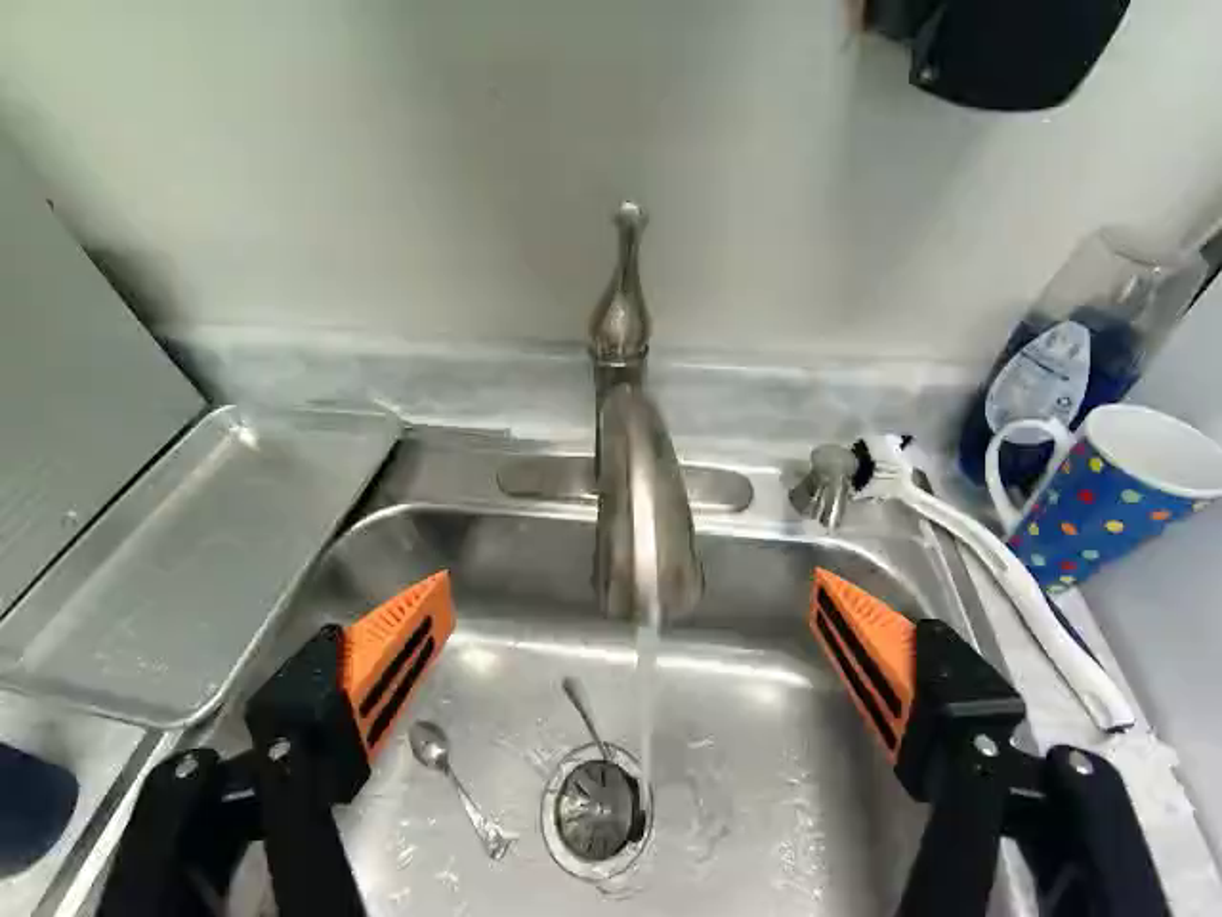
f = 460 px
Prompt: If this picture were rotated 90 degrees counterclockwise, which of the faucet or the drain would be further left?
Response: The faucet

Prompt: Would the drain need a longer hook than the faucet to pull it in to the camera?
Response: Yes

